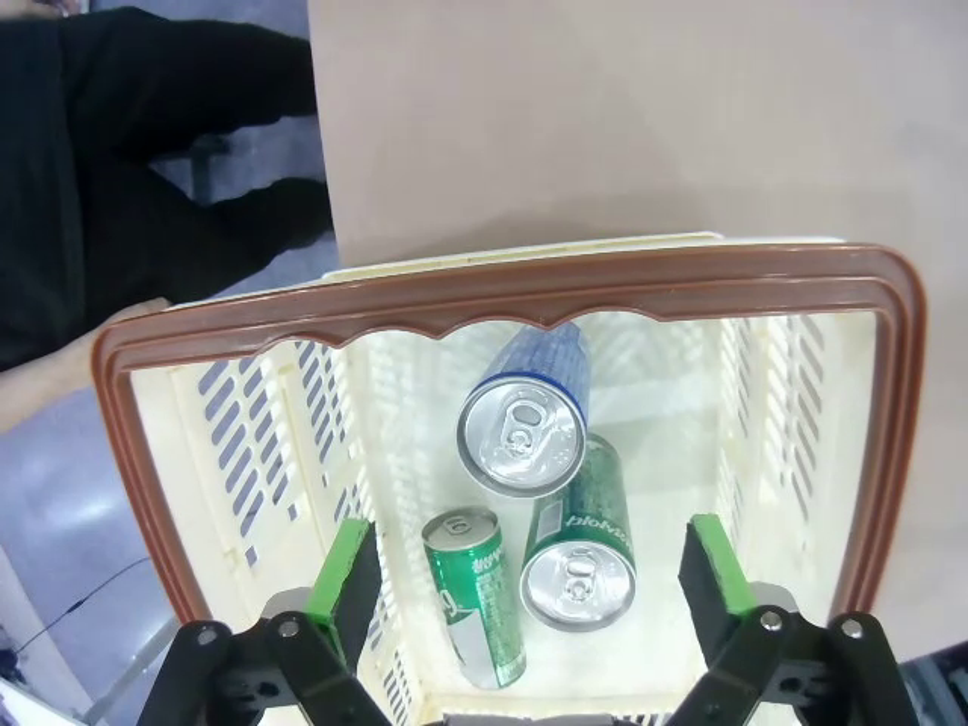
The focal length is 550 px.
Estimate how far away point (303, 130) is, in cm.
110.3
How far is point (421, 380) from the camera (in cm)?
35.2
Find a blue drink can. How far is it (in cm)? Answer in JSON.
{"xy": [522, 424], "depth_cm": 20.9}
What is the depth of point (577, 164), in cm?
30.0
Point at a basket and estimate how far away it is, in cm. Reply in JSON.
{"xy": [269, 416], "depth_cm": 25.5}
